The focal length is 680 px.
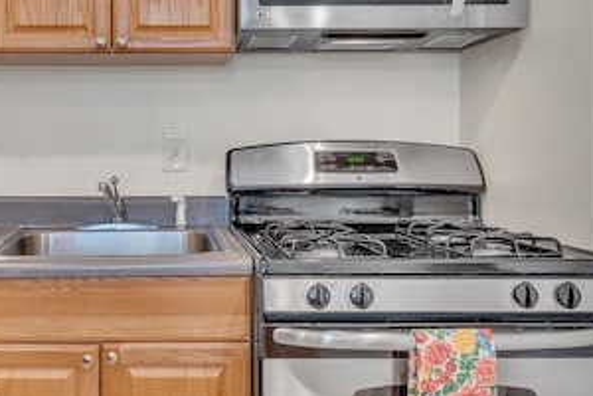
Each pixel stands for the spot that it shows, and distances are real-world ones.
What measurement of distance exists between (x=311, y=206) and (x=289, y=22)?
615mm

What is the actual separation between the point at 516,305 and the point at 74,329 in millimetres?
967

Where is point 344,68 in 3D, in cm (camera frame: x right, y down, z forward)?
(15, -43, 225)

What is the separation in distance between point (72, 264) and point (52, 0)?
745 millimetres

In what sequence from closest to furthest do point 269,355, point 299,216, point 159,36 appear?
point 269,355, point 159,36, point 299,216

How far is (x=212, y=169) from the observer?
219cm

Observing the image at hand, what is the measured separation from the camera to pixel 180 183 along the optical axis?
7.11 ft

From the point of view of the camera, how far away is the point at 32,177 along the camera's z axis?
208 cm

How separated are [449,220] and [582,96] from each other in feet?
1.99

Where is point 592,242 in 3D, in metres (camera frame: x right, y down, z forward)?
(0.66, 0.09, 1.72)

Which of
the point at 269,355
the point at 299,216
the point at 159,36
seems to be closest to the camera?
the point at 269,355

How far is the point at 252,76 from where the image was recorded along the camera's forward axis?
2.19 m

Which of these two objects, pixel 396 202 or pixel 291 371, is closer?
pixel 291 371

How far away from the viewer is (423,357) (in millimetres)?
1514

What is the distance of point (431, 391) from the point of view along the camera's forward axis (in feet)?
4.95

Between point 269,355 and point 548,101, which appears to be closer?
point 269,355

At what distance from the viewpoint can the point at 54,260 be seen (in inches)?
58.9

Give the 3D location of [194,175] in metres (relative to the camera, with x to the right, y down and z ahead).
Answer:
(-0.33, -0.07, 2.18)

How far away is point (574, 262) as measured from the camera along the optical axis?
1.63 meters

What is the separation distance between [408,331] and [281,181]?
0.73m

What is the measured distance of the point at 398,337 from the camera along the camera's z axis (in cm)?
152

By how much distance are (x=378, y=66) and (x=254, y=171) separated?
549 mm

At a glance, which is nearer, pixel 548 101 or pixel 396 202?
pixel 548 101
